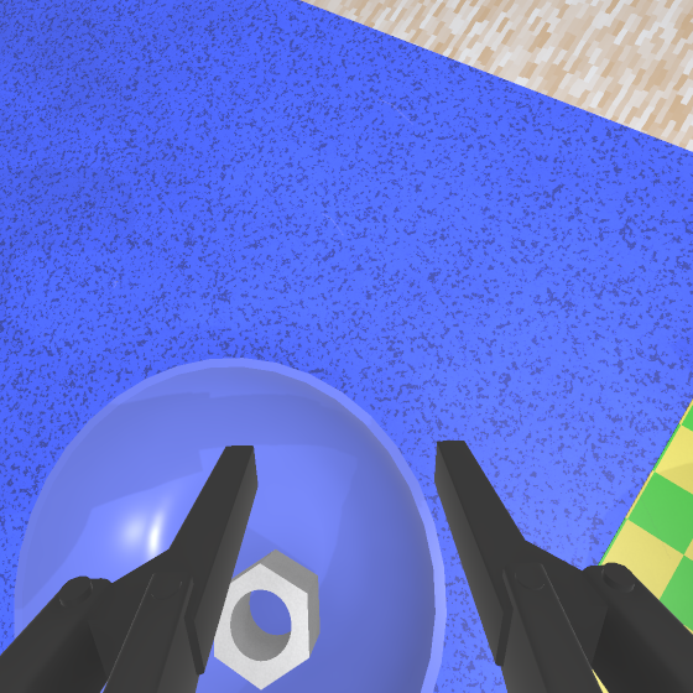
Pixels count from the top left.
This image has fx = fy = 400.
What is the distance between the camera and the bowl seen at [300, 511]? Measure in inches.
6.1in.
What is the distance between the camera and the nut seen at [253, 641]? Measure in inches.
5.5in.
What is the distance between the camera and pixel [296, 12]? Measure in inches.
8.3in.
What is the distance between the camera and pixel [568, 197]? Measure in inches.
6.7in.
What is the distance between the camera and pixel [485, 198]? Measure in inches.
6.9in.
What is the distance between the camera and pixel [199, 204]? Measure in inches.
7.7in.
